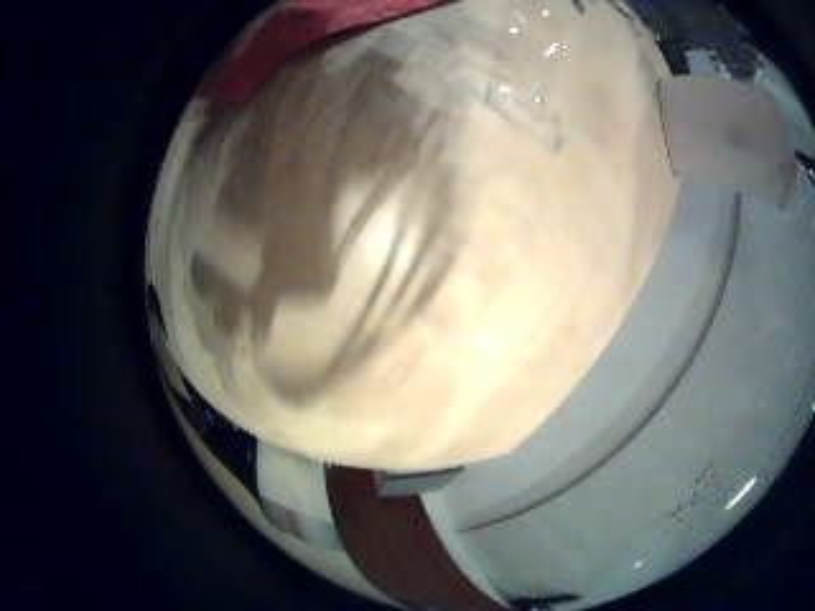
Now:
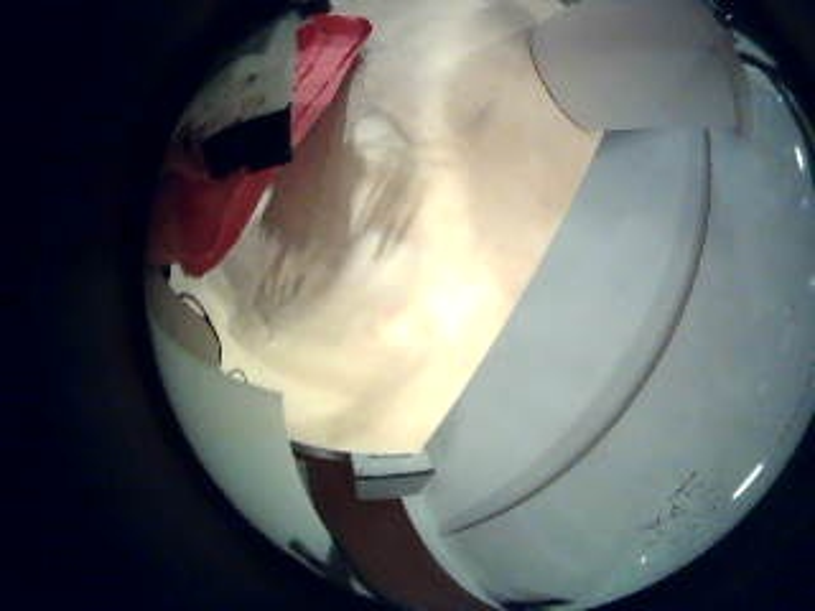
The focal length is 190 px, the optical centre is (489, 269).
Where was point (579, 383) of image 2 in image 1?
[620, 384]
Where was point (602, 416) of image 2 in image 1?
[638, 414]
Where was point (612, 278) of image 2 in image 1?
[654, 291]
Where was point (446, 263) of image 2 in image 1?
[611, 287]
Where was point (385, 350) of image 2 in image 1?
[553, 363]
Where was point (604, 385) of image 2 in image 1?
[642, 387]
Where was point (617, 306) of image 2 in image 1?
[657, 317]
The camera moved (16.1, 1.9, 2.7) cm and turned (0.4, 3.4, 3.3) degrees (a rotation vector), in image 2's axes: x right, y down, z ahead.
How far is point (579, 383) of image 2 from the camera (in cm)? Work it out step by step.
Same point in image 1: (620, 384)
Lens distortion: too large to triangulate
Depth ≈ 50.7 cm
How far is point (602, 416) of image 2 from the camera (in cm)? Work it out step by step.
Same point in image 1: (638, 414)
Lens distortion: too large to triangulate
Depth ≈ 41.5 cm
